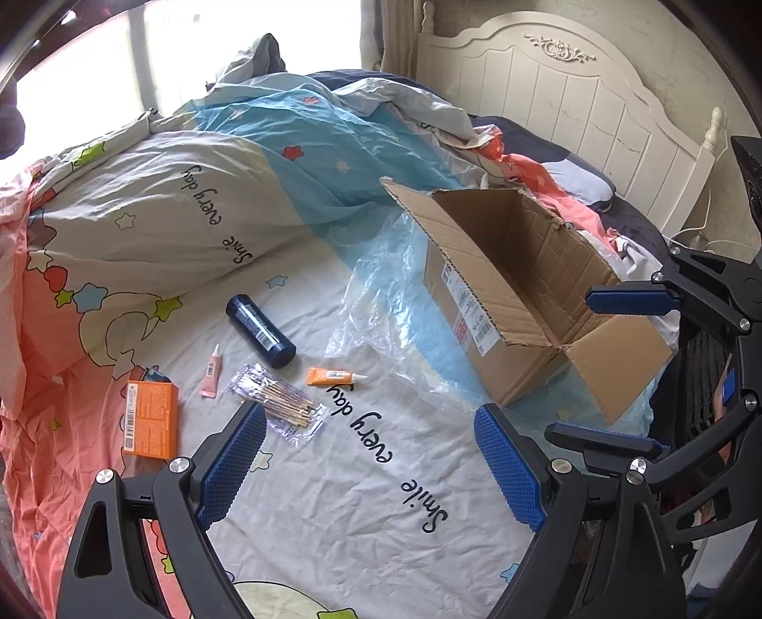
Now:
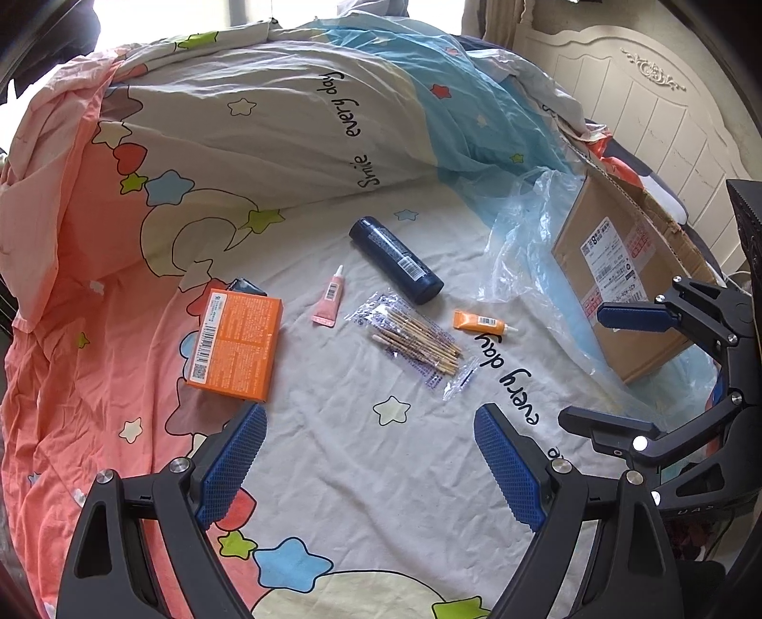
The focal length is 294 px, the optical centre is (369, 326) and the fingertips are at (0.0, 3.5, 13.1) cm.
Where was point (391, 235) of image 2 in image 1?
[255, 309]
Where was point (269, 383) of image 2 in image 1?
[176, 446]
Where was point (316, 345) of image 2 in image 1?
[205, 414]
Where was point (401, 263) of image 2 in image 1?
[258, 336]
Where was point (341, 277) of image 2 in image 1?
[217, 355]
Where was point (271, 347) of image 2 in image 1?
[171, 420]
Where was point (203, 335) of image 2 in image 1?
[127, 417]
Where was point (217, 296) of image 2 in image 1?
[132, 386]
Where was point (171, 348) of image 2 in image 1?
[114, 425]
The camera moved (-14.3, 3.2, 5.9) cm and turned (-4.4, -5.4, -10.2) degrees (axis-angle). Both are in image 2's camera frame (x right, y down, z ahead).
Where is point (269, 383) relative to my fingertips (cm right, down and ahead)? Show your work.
In image 1: (176, 446)
Lens distortion: too large to triangulate
Estimated depth ≈ 26.6 cm
Right of the camera ≈ -9.6 cm
Down from the camera ≈ 5.5 cm
Offset = (right, down, depth) − fingertips = (-9.6, 5.5, 26.6) − (0.0, 3.5, 13.1) = (-9.6, 2.0, 13.5) cm
Between the fingers? no
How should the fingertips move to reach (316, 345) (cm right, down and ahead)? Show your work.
In image 1: (205, 414)
Lens distortion: too large to triangulate
Estimated depth ≈ 29.1 cm
Right of the camera = (x − centre x) × depth / focal length = (316 − 369) × 29.1 / 294 = -5.2 cm
Down from the camera = (y − centre y) × depth / focal length = (345 − 326) × 29.1 / 294 = 1.9 cm
Offset = (right, down, depth) − fingertips = (-5.2, 1.9, 29.1) − (0.0, 3.5, 13.1) = (-5.2, -1.6, 16.0) cm
Between the fingers? no
